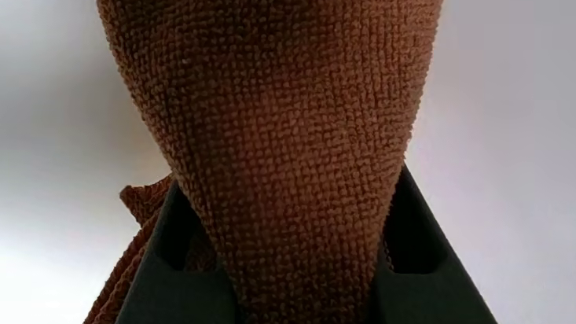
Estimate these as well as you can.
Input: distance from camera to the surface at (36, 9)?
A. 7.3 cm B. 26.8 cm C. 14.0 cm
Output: B. 26.8 cm
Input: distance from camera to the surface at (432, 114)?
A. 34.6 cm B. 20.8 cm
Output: A. 34.6 cm
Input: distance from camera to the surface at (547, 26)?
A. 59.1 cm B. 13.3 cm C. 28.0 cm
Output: C. 28.0 cm
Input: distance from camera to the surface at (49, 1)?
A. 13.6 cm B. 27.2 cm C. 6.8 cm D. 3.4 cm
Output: B. 27.2 cm
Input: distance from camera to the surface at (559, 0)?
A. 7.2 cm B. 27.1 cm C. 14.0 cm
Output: B. 27.1 cm
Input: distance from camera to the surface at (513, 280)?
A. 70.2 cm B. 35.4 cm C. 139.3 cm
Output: B. 35.4 cm
